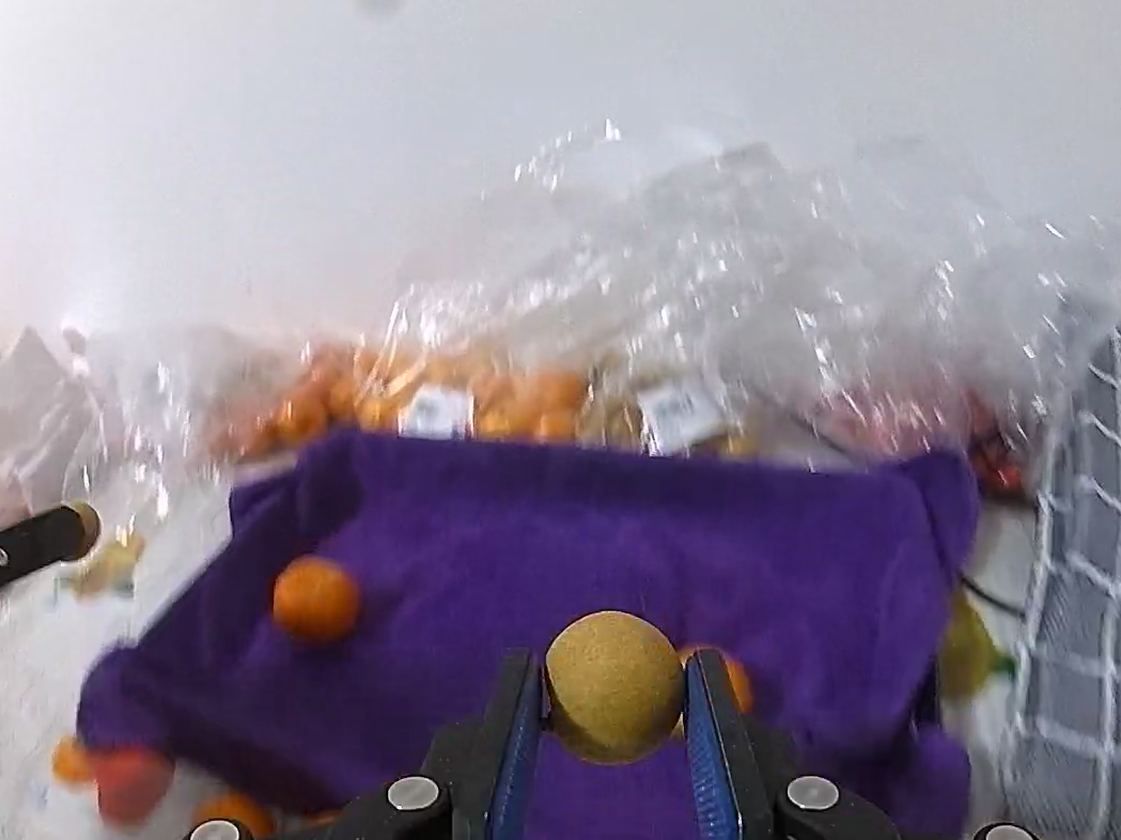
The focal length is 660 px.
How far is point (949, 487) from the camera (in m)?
0.283
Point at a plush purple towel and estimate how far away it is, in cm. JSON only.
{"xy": [822, 581], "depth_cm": 28.8}
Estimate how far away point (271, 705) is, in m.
0.254
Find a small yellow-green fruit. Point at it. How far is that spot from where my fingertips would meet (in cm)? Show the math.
Where the fingertips would meet: pixel (616, 681), depth ≈ 12.9 cm
Small yellow-green fruit: pixel (613, 672), depth ≈ 11.2 cm
Ahead = object depth - fingertip depth = 11.2 - 12.9 = -1.7 cm
Right of the fingertips ≈ -0.1 cm
Down from the fingertips ≈ -0.6 cm
Distance = sqrt(ahead^2 + right^2 + down^2) = sqrt((-1.7)^2 + (-0.1)^2 + (-0.6)^2) = 1.8 cm
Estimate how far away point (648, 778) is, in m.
0.220
